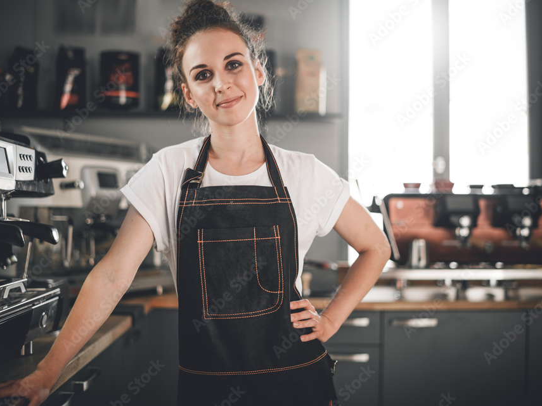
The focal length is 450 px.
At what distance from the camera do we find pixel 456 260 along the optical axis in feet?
7.02

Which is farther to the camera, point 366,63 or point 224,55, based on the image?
point 366,63

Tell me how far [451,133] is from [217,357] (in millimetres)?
2270

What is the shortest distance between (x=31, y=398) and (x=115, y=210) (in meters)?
1.22

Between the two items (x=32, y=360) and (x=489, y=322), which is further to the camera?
(x=489, y=322)

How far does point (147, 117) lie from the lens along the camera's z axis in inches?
100

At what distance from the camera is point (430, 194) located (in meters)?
2.13

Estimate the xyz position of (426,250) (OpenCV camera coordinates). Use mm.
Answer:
(722, 220, 2110)

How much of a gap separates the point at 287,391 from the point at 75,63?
206cm

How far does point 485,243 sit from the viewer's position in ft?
7.03

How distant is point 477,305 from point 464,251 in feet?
0.87

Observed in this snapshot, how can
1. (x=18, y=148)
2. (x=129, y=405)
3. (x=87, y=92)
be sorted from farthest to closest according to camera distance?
(x=87, y=92), (x=129, y=405), (x=18, y=148)

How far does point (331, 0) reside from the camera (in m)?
2.64

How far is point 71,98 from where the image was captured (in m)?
2.34

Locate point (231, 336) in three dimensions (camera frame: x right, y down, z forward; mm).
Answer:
(-89, 299, 1013)

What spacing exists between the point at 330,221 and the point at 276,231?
157 mm

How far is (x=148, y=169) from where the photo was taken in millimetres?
1040

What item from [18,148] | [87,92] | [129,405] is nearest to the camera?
[18,148]

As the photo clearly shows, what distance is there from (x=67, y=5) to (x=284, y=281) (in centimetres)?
230

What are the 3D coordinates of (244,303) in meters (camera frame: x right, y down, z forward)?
(-0.06, 0.23, 1.02)

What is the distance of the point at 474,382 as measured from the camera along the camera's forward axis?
6.48 ft

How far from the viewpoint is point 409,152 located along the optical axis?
2.74 meters

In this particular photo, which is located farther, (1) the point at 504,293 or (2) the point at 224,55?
(1) the point at 504,293
